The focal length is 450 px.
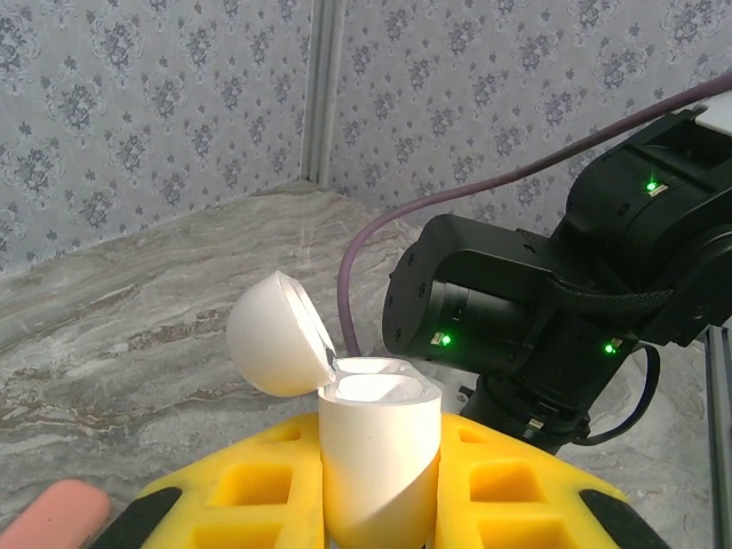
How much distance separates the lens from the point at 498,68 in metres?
0.675

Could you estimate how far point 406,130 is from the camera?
0.793 metres

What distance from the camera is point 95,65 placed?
515mm

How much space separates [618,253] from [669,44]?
0.530 meters

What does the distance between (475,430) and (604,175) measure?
0.595 ft

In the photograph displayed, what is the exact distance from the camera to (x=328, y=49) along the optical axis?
795 millimetres

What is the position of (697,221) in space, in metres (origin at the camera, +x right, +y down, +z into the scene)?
(0.128, -0.021, 0.175)

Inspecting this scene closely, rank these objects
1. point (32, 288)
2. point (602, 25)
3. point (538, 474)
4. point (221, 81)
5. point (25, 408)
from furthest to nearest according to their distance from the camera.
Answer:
point (221, 81)
point (602, 25)
point (32, 288)
point (25, 408)
point (538, 474)

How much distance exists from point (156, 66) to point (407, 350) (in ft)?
1.847

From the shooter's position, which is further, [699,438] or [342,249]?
[342,249]

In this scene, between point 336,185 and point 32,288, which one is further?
point 336,185

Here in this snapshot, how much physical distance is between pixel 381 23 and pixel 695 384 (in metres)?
0.695

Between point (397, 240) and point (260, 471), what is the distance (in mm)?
649

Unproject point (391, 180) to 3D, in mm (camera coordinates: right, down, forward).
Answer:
(38, -179, 848)

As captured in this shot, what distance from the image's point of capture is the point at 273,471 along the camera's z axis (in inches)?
2.72

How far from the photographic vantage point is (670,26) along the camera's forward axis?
0.551 m

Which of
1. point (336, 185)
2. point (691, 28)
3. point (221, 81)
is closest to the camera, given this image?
point (691, 28)

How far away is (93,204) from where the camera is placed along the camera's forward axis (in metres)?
0.574

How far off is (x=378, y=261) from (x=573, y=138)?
0.339 meters

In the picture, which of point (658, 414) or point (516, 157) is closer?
point (658, 414)

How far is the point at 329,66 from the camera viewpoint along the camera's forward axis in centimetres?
81.2

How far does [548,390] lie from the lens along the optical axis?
22.9cm

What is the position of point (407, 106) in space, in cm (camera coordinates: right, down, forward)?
(6.3, -29.1, 77.5)
